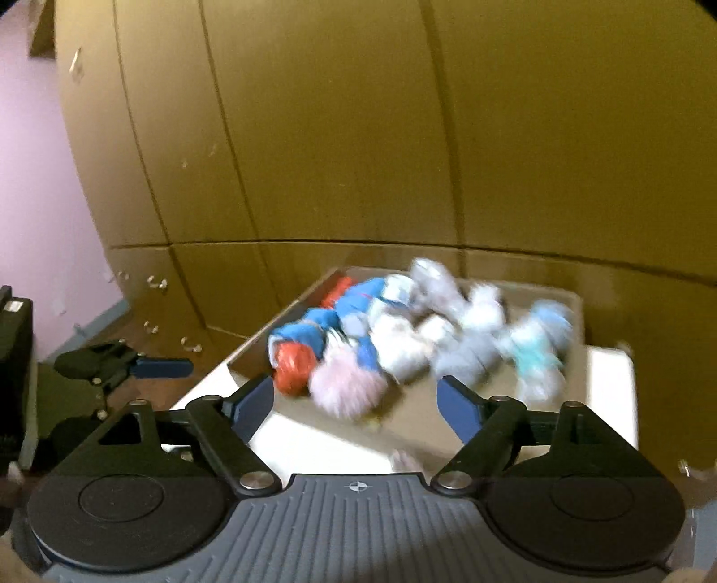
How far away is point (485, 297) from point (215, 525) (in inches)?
13.20

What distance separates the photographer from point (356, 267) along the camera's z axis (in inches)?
17.72

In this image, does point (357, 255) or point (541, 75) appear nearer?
point (541, 75)

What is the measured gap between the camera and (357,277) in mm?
452

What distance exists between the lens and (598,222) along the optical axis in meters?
0.26

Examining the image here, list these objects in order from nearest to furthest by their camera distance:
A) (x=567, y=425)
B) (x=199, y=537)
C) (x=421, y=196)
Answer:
(x=199, y=537) → (x=567, y=425) → (x=421, y=196)

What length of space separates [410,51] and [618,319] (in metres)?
0.37

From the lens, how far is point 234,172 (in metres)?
0.47

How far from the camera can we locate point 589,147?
227 mm

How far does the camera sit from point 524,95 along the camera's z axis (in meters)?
0.23

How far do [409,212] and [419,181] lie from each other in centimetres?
4.1

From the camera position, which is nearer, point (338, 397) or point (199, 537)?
point (199, 537)

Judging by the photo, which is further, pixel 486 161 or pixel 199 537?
pixel 486 161

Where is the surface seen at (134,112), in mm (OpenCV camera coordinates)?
(-478, -422, 507)

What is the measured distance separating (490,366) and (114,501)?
0.972 feet

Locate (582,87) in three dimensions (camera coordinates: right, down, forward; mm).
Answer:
(202, -199, 197)

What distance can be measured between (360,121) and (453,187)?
0.13m

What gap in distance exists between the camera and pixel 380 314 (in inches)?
13.32

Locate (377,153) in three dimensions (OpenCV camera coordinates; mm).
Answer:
(23, -176, 348)

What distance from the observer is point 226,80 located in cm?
37.6

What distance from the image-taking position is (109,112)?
1.783 feet

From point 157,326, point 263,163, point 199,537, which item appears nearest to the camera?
point 199,537

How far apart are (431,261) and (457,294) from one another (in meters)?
0.05
